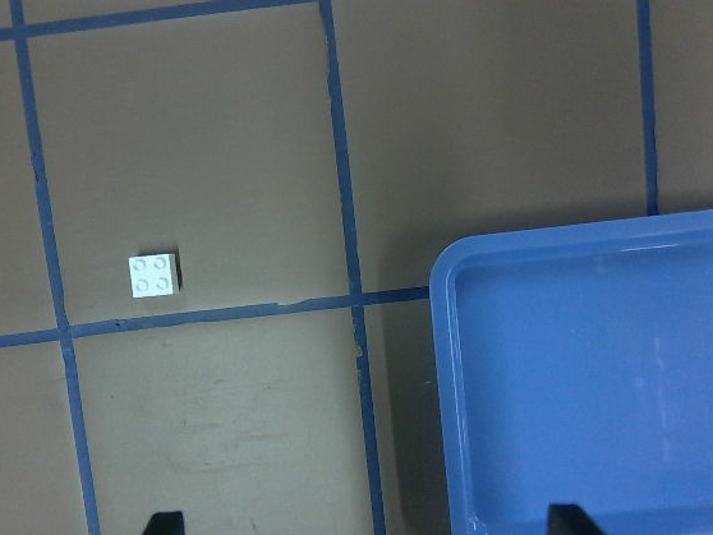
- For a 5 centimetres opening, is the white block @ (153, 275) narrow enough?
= Yes
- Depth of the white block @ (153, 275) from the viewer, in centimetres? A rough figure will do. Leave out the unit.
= 46
